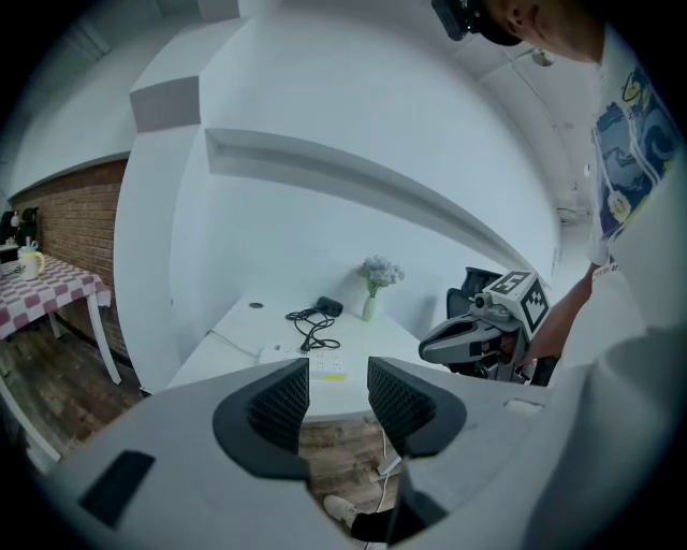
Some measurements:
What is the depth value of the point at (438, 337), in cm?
22.2 centimeters.

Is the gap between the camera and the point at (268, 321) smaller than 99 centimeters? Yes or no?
Yes.

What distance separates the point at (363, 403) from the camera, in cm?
31.0 centimeters.

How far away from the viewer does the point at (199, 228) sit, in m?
0.629 meters.

